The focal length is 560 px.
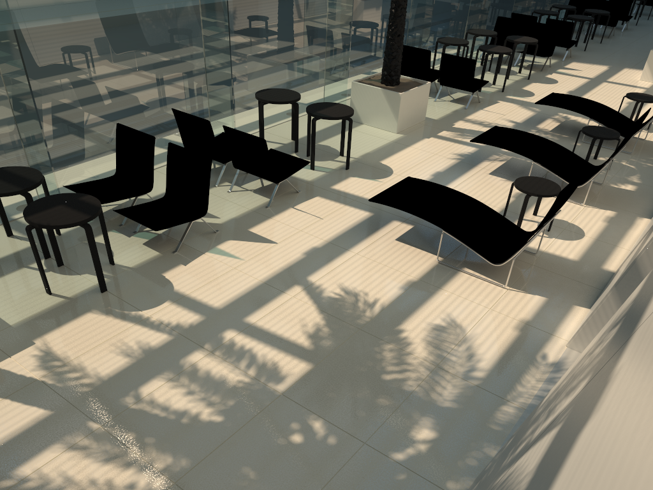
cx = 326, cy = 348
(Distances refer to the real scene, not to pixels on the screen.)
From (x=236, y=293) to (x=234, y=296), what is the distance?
6 centimetres

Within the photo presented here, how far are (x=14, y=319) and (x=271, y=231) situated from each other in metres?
2.91

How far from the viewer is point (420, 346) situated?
5100 millimetres

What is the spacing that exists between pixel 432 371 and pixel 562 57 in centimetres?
1358

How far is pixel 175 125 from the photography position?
7838 millimetres

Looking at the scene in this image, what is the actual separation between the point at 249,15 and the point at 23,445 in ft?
22.8

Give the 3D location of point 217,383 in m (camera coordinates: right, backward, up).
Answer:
(-0.90, -4.61, -0.29)

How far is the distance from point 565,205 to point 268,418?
5559 millimetres

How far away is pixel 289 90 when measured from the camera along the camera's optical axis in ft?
27.8

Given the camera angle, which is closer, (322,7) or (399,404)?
(399,404)

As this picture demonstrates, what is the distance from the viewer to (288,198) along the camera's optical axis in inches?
290

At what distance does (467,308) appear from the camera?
18.4 ft

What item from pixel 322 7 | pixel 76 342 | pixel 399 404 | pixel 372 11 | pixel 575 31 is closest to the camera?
pixel 399 404

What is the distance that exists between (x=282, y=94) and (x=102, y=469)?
254 inches

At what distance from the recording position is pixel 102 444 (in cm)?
406

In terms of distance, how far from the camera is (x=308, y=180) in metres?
7.82

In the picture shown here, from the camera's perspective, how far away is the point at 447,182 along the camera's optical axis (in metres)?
8.00

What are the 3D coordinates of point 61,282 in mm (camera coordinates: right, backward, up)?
(-2677, -5618, 662)

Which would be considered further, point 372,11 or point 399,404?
point 372,11

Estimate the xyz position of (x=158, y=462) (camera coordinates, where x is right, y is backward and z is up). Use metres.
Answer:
(-1.20, -3.96, -0.81)

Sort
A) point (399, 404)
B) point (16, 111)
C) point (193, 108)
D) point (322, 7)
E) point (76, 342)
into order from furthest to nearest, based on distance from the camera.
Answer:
point (322, 7)
point (193, 108)
point (16, 111)
point (76, 342)
point (399, 404)

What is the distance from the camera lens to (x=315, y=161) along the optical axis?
8387 millimetres

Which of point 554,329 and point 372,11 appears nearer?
point 554,329
